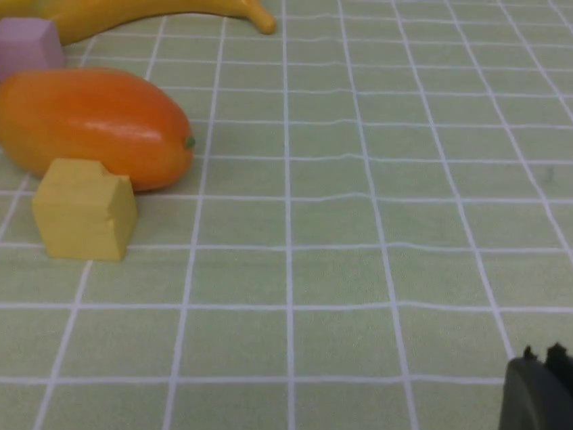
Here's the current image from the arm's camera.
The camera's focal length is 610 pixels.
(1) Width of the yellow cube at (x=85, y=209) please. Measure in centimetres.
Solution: 5.1 centimetres.
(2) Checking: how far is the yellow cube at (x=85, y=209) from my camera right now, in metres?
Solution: 0.283 metres.
